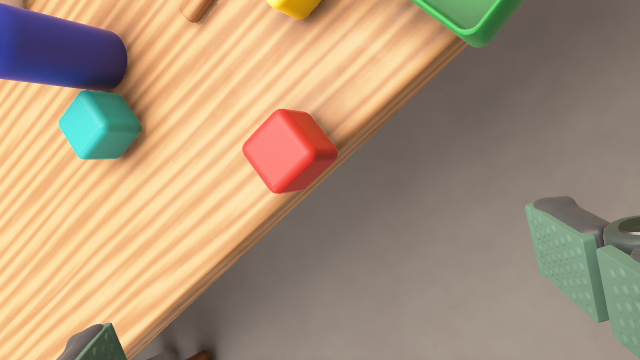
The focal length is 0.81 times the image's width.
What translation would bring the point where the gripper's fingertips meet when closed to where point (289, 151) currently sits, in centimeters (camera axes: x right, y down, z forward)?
(-2.3, -5.9, 20.8)

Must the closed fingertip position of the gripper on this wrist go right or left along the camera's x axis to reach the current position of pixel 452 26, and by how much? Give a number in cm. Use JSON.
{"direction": "right", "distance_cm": 8.0}

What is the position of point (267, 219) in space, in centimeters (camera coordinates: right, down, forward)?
(-4.6, 3.5, 45.5)

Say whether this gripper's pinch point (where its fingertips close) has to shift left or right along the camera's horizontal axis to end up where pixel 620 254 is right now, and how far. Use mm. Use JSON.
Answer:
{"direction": "right", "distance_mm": 66}

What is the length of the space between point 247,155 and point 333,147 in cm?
6.6

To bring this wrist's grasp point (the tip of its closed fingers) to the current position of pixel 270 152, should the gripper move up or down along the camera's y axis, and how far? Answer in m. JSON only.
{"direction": "up", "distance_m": 0.058}

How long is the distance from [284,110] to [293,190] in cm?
6.3

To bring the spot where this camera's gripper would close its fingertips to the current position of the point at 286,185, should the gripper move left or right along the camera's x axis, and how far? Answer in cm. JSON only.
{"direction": "left", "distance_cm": 2.6}

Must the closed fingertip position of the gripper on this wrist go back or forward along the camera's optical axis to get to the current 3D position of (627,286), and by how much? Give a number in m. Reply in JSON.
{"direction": "back", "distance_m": 0.054}

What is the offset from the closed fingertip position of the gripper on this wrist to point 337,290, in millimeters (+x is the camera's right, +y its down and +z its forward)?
(40, 221, 1052)

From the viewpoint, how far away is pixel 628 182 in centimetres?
94.7

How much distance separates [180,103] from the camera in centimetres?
47.9

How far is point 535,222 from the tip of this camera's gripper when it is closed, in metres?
0.069

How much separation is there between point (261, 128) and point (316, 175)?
0.190ft

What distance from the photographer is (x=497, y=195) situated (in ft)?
3.442

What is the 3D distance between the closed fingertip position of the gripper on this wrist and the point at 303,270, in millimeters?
1105

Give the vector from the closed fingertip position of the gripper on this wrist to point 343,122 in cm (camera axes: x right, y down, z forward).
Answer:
(1.7, -8.3, 24.2)

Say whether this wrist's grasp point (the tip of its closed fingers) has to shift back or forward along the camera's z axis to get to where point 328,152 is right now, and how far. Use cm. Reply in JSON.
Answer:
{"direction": "forward", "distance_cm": 22.3}

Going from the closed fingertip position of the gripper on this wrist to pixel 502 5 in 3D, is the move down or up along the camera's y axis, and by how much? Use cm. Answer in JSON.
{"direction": "up", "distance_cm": 14.4}

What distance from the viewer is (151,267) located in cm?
50.6
